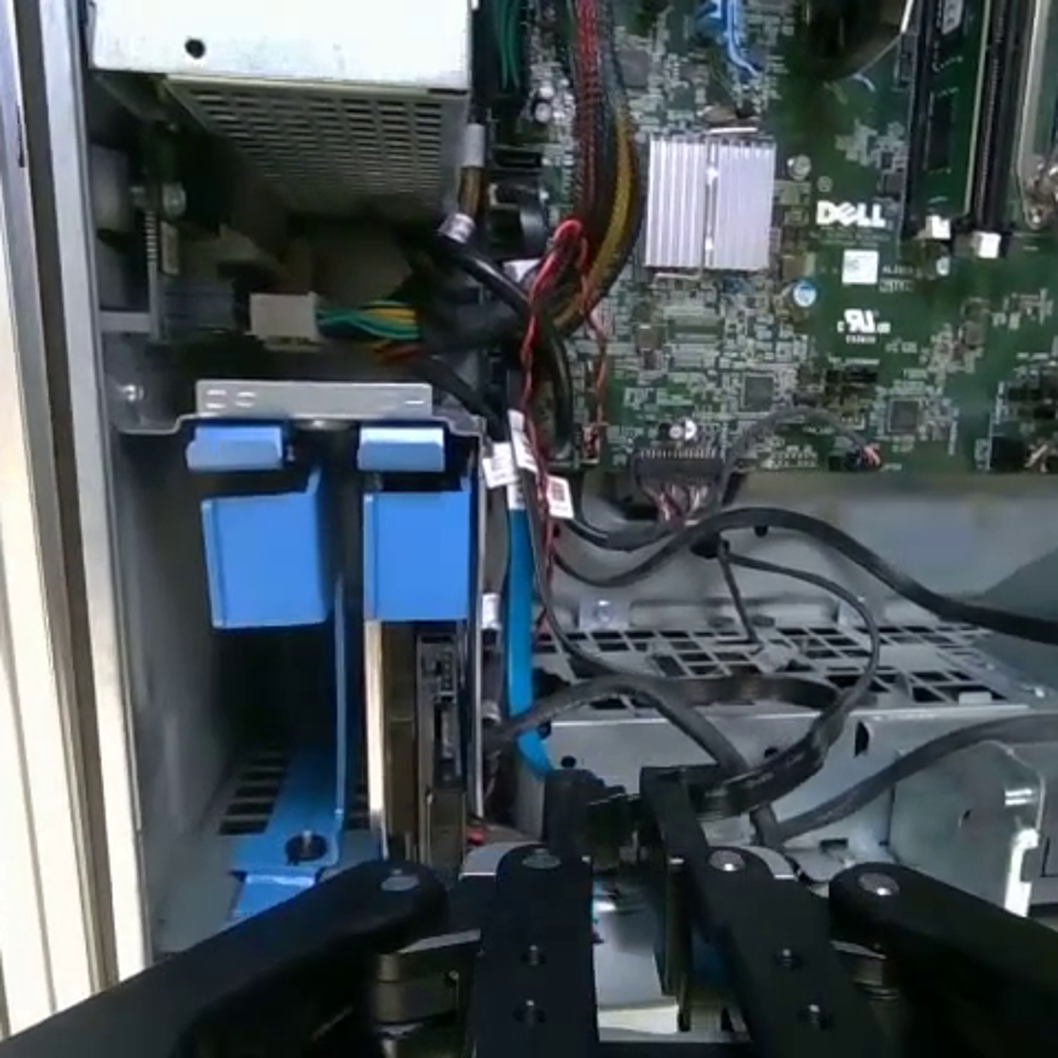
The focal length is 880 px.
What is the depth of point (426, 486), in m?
0.175
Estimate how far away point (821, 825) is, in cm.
25.2
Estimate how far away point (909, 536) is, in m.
0.350
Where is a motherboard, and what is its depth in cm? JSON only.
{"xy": [951, 243], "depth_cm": 30.1}
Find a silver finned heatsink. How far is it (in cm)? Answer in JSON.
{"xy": [710, 181], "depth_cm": 29.4}
